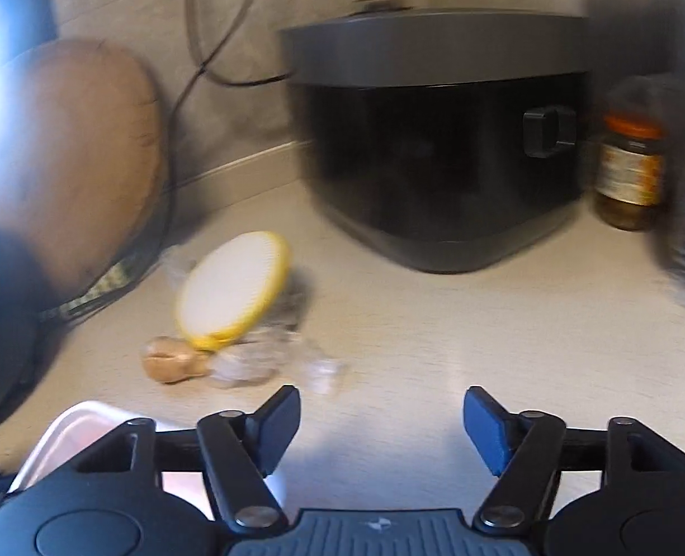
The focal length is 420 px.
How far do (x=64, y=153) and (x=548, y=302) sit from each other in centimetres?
52.5

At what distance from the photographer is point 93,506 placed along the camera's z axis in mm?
50

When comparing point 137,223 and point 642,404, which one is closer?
point 642,404

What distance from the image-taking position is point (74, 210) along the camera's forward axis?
0.405 metres

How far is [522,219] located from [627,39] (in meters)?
0.312

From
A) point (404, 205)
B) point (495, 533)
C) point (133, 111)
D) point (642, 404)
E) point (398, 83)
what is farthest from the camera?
point (133, 111)

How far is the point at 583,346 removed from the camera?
260 millimetres

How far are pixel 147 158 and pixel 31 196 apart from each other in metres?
0.165

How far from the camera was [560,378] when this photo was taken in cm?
24.3

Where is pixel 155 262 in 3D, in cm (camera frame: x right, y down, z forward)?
(-23.8, -2.2, 49.1)

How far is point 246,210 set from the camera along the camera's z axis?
571 millimetres

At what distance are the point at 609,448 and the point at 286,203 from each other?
0.529m

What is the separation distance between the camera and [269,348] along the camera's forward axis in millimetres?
304

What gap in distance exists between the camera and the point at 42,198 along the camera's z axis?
1.293ft

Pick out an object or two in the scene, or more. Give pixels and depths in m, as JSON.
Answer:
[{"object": "black rice cooker", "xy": [443, 152], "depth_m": 0.294}, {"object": "yellow-rimmed white lid", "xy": [234, 297], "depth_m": 0.302}, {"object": "brown jar", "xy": [631, 171], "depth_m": 0.330}]

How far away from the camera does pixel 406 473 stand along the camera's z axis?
0.703ft

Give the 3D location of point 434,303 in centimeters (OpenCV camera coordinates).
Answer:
(7.5, 2.1, 33.2)

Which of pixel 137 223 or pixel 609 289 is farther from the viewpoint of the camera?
pixel 137 223
